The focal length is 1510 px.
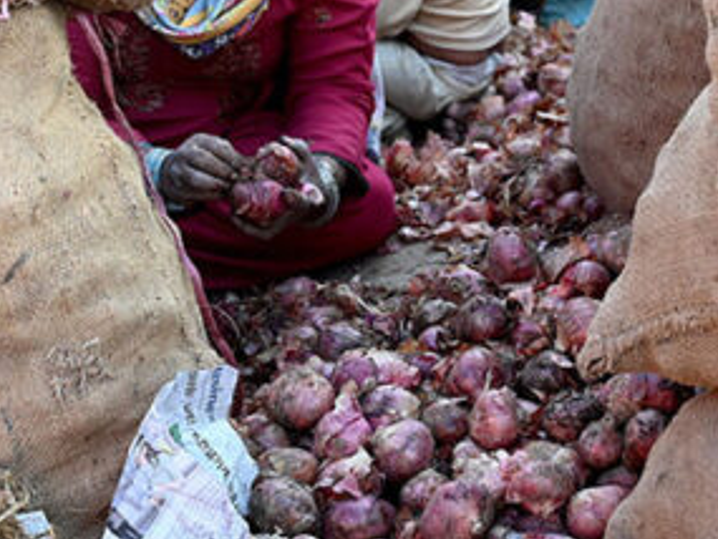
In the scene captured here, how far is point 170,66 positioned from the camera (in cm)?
302

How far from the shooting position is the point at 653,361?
2009mm

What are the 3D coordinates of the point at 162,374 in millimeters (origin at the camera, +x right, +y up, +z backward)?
(-276, -146, -2121)

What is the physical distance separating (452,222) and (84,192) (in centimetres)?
133

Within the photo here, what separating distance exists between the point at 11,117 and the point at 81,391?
0.38 metres

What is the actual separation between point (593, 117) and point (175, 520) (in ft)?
4.13

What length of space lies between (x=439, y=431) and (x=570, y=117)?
0.90 m

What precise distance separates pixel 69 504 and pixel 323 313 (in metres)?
0.93

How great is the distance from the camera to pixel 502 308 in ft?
8.85

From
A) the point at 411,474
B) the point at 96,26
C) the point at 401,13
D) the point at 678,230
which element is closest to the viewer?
the point at 678,230

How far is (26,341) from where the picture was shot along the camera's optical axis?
77.4 inches

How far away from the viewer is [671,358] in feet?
6.48

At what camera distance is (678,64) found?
2.59 meters

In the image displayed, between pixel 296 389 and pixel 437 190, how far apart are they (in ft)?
3.76

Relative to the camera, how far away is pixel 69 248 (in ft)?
6.57

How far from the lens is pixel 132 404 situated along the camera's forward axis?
81.5 inches

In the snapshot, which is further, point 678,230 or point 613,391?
point 613,391

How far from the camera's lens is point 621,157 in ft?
9.21

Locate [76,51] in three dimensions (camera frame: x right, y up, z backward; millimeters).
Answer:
(-510, 393, -2689)

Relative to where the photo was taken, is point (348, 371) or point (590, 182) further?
point (590, 182)

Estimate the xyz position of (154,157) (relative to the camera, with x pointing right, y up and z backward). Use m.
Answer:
(-0.39, 0.21, -2.87)

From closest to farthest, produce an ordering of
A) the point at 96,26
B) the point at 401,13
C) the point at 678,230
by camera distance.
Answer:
the point at 678,230, the point at 96,26, the point at 401,13

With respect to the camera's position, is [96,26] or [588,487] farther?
[96,26]
